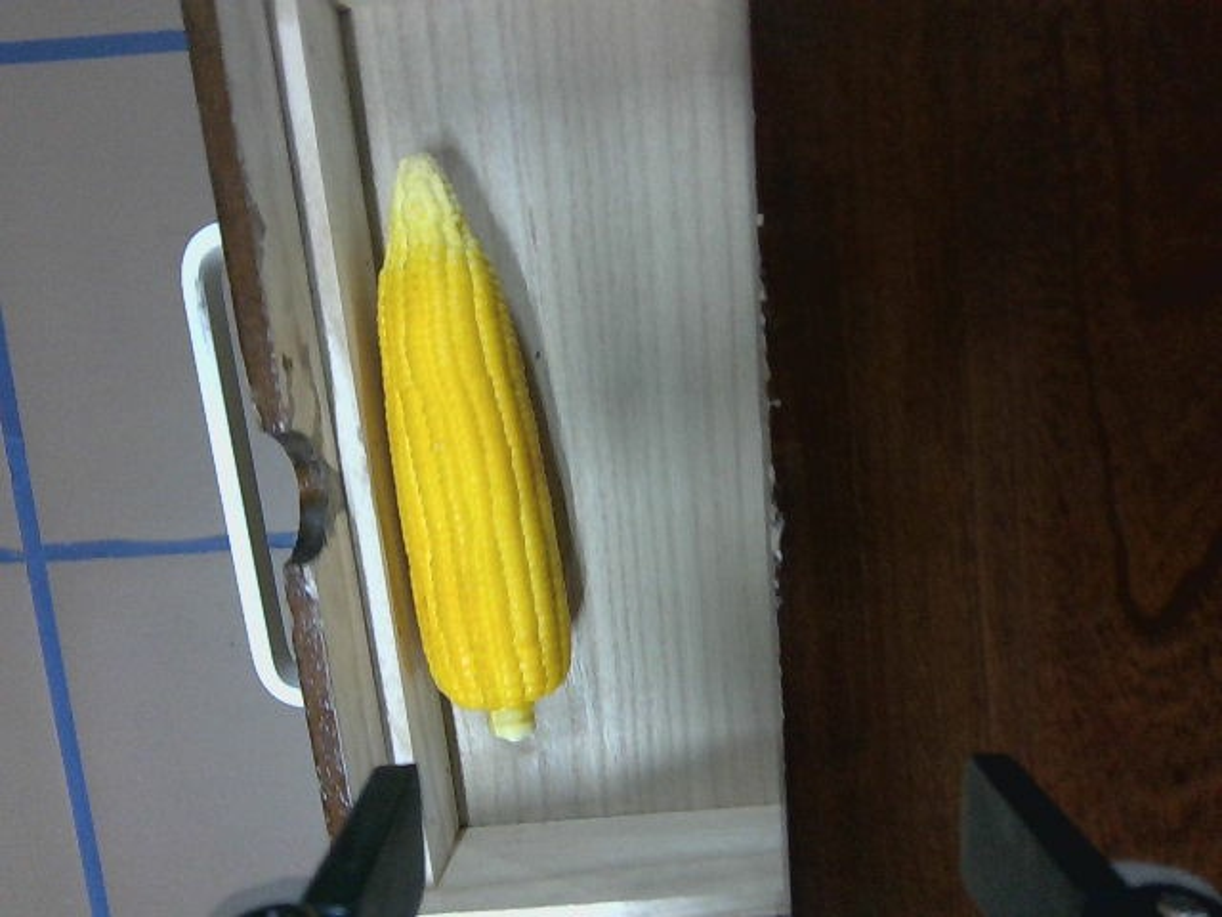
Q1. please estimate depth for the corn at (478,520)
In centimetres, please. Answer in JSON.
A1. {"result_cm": 28}

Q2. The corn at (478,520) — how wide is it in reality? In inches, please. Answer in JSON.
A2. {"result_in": 2}

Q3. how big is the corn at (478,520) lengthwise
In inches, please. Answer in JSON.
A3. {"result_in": 8}

